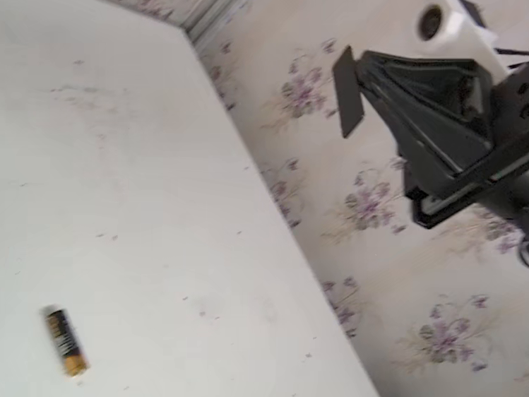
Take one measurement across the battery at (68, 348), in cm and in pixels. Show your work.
Real size ~ 5.5 cm
Edge pixels: (50, 307), (79, 374)
Apparent size = sqrt((79 - 50)**2 + (374 - 307)**2) = 73 px
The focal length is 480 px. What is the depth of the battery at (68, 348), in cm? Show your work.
Distance from the camera = focal length * real size / apparent size = 480 * 5.5 / 73 = 36.2 cm
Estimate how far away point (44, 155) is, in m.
0.457
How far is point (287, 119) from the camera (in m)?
0.836
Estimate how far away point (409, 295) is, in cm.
77.8
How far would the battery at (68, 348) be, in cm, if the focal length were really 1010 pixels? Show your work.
Distance from the camera = focal length * real size / apparent size = 1010 * 5.5 / 73 = 76.1 cm
